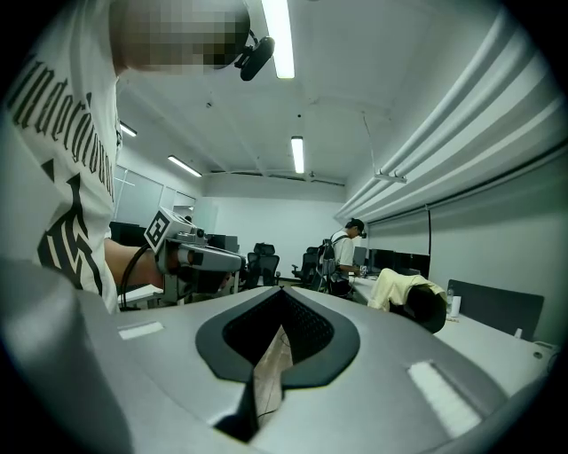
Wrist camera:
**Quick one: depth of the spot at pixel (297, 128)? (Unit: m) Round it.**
2.3 meters.

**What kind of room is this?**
It looks like an office with desks, monitors and swivel chairs.

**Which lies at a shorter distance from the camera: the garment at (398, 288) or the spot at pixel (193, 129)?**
The garment at (398, 288).

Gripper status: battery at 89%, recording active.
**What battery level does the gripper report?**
It reports 89%.

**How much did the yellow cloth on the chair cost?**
Can't tell from a photo.

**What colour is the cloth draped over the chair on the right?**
It's a pale yellow.

